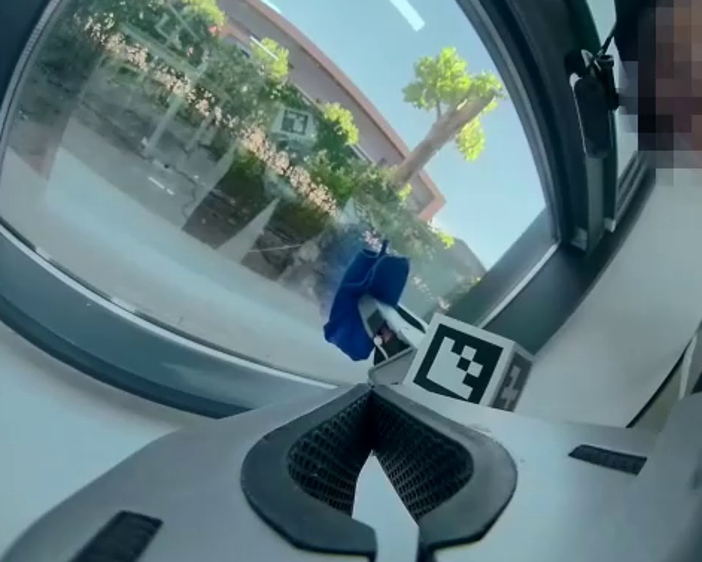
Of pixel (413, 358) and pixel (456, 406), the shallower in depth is pixel (456, 406).
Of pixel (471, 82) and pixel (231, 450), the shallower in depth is pixel (231, 450).
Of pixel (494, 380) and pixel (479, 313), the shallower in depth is pixel (494, 380).
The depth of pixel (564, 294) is 415 millimeters.
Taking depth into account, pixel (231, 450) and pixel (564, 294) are 656 millimeters apart.
